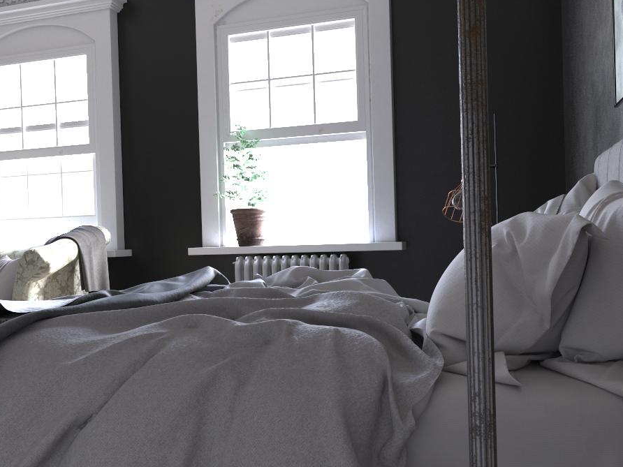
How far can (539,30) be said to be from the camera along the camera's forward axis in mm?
5243

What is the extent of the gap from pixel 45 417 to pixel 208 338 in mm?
473

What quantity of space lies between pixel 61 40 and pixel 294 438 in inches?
242

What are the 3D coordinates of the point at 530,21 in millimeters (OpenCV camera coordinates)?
(1824, -1763, 5260)

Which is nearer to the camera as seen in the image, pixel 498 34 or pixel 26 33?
pixel 498 34

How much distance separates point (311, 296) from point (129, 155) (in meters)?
4.49

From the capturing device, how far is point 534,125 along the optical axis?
524 cm

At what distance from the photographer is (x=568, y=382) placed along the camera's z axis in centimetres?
145

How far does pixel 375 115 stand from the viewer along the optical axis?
5.46 meters

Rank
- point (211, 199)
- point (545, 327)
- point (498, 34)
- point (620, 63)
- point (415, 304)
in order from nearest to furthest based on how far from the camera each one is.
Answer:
point (545, 327)
point (415, 304)
point (620, 63)
point (498, 34)
point (211, 199)

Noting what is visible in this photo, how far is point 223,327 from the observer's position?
177cm

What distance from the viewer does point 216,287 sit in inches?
120

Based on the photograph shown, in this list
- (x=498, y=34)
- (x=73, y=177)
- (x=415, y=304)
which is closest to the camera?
(x=415, y=304)

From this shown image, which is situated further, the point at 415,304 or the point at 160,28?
the point at 160,28

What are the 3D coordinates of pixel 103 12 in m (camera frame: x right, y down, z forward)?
(-2.08, -2.21, 6.20)

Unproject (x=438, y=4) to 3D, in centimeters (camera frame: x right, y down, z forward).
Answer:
(110, -199, 546)

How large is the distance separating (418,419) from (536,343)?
40cm

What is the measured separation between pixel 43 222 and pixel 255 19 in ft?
10.0

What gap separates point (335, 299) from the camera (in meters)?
2.16

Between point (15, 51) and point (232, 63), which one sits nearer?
point (232, 63)

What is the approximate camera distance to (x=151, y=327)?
6.10ft

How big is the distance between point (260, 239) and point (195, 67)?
73.1 inches

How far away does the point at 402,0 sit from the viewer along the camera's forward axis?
555 centimetres
